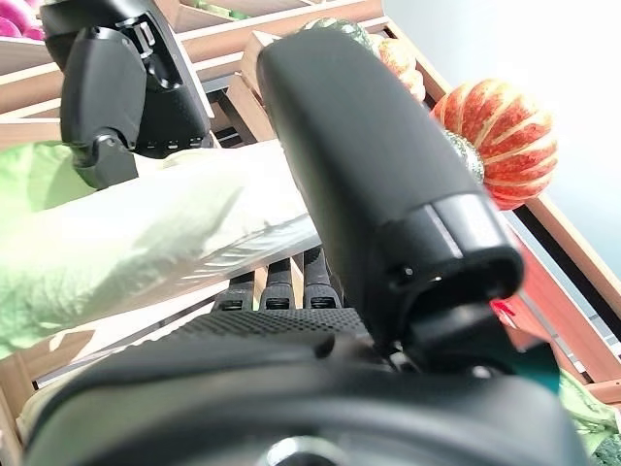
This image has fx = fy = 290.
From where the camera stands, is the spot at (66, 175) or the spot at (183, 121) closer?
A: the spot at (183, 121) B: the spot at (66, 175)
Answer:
B
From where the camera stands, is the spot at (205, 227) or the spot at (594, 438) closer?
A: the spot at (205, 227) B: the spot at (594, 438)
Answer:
A
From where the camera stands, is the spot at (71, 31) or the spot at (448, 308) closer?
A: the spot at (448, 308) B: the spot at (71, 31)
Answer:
A
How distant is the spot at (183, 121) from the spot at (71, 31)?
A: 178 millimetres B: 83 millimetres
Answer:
B
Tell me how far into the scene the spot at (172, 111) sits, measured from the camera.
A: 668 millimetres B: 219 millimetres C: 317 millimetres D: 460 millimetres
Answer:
B
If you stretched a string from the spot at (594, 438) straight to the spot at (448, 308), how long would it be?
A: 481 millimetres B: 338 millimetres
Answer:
A
